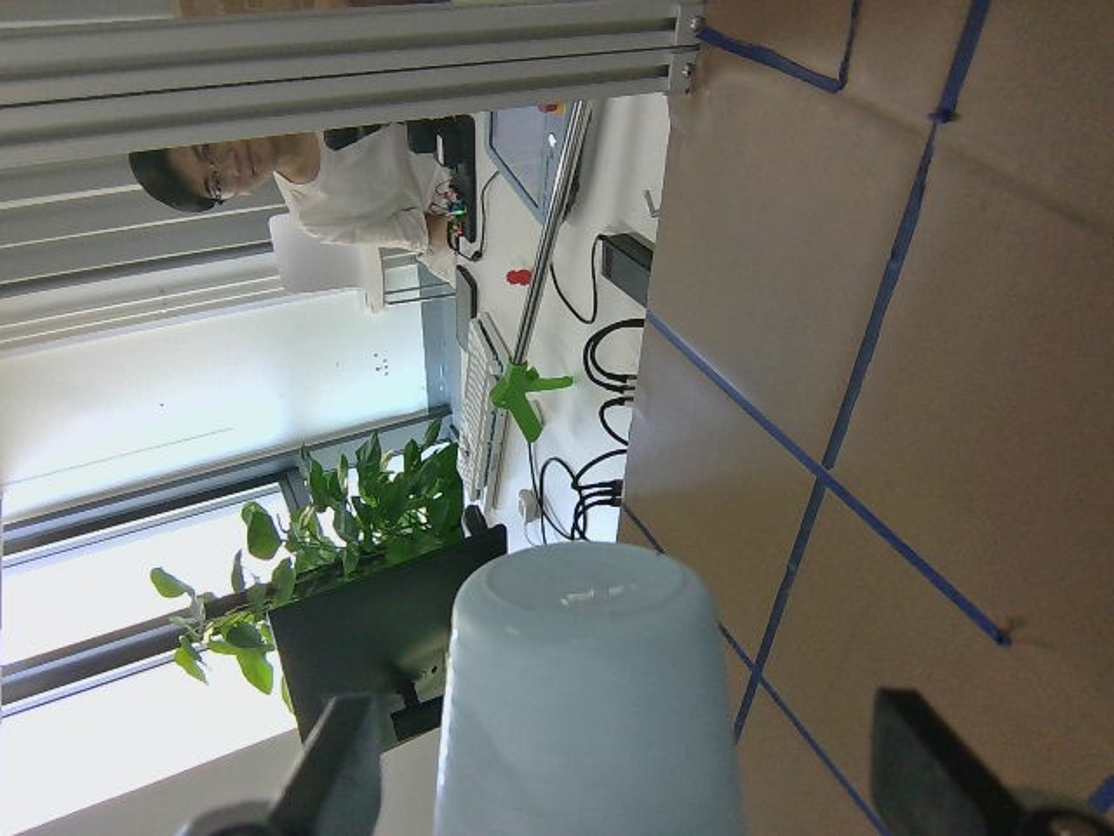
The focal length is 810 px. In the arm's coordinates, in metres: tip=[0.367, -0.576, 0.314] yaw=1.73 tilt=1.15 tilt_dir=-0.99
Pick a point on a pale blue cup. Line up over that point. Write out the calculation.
Pale blue cup: at (575, 697)
Going straight down, the gripper lands at: (620, 709)
Gap right in the image ≈ 0.003 m
Gap up in the image ≈ 0.011 m
Image right, in the arm's axes = (cos(yaw), sin(yaw)) = (cos(1.73), sin(1.73)) = (-0.159, 0.987)
Image up, in the arm's axes = (-sin(yaw), cos(yaw)) = (-0.987, -0.159)
Move = gap right × image right + gap up × image up = 0.003 × (-0.159, 0.987) + 0.011 × (-0.987, -0.159) = (-0.011, 0.001) m
New position = tip + move = (0.367, -0.576) + (-0.011, 0.001) = (0.356, -0.575) m
Distance to move = √((-0.011)² + 0.001²) = 0.011 m
Lined up before moving (within 0.02 m)? 0.011 < 0.02, so yes
